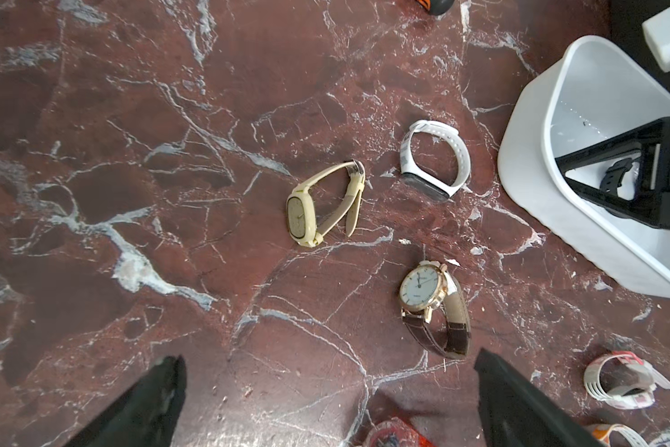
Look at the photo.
From the camera's own point of view, is the black watch at column 617, row 171 toward its left or right? Return JSON.
=> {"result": "right"}
Is a small rightward camera yaw a good way to centre the white storage box at column 531, row 150? Return JSON.
=> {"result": "yes"}
Assuming grippers parked at each side edge of the image and the closer one picks things up, will the right gripper pick up the black watch at column 617, row 171? Return JSON.
=> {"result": "yes"}
